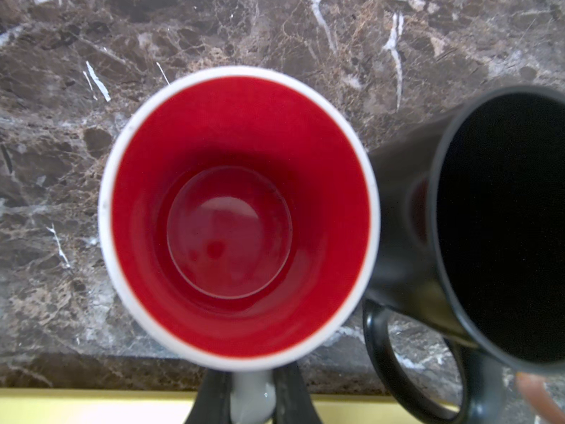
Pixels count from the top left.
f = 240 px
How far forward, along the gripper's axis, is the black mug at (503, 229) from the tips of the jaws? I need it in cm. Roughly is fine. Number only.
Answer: 3
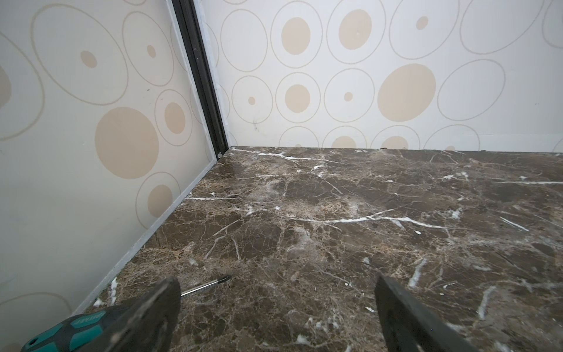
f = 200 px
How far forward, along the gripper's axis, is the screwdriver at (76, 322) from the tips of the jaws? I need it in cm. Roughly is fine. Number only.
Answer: 4
